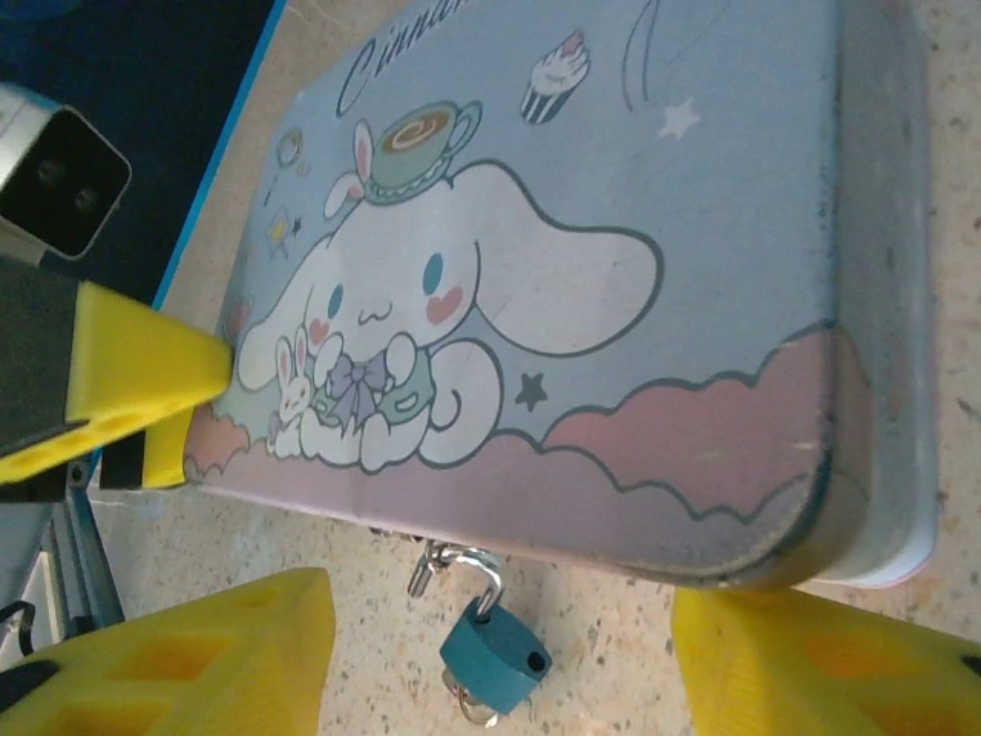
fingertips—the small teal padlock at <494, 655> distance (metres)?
Around 0.059 m.
